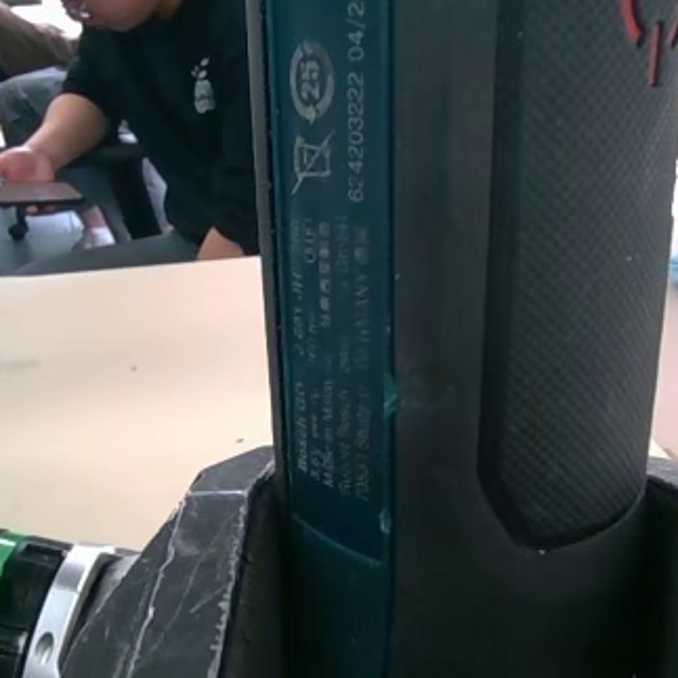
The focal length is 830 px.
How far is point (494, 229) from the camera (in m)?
0.061
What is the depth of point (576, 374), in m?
0.066
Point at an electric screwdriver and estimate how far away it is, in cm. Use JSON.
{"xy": [467, 64], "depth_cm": 5.8}
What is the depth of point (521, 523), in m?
0.069
